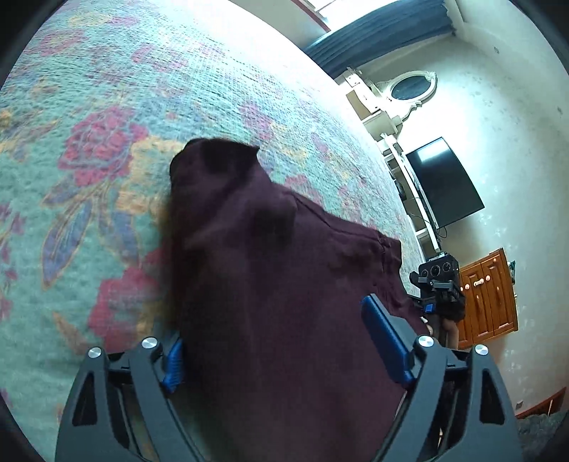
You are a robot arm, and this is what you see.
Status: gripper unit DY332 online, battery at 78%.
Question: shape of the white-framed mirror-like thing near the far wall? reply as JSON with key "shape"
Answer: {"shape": "oval"}

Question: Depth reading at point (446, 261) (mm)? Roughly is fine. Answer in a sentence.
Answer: As far as I can tell, point (446, 261) is 290 mm from the camera.

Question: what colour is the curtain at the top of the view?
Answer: The curtain is blue.

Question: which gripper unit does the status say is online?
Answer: The gripper unit online is DY332.

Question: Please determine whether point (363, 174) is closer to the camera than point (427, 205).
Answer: yes

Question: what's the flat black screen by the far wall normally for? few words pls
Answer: Watching shows or videos

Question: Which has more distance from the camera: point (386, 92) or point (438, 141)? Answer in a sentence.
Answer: Between point (438, 141) and point (386, 92), the one lying at greater depth is point (386, 92).

